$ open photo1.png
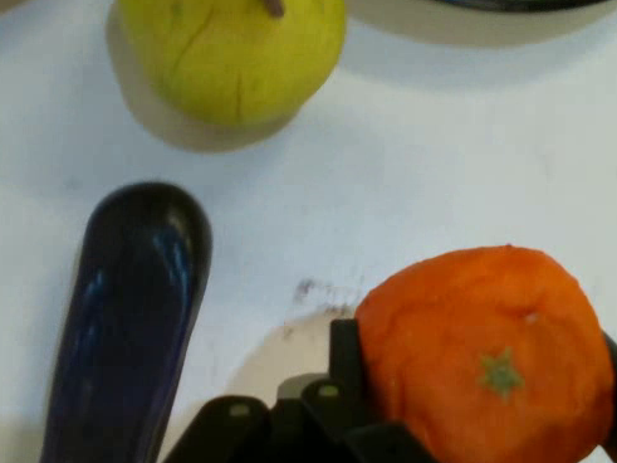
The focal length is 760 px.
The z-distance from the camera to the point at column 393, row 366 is 0.151 meters.
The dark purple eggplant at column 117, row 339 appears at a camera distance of 0.240 meters.
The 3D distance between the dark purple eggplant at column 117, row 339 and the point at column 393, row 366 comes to 0.118 meters.
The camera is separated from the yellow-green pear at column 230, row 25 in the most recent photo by 0.227 meters.
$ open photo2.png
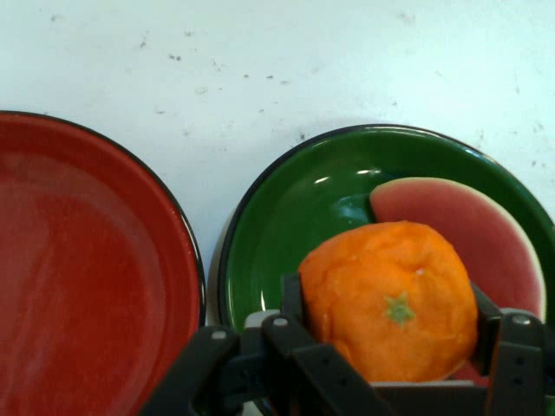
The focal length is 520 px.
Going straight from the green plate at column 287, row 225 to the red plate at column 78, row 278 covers 0.134 meters.
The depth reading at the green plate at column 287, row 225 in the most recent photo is 0.347 meters.
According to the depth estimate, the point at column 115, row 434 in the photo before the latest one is 0.237 meters from the camera.
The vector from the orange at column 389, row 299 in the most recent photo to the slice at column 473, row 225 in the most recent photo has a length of 0.191 meters.
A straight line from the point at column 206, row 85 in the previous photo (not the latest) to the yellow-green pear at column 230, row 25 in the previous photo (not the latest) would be 0.022 meters long.
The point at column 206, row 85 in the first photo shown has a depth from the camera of 0.240 meters.
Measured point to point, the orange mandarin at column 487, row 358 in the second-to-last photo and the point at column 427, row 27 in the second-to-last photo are 0.190 meters apart.
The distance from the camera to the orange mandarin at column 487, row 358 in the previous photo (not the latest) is 0.148 meters.
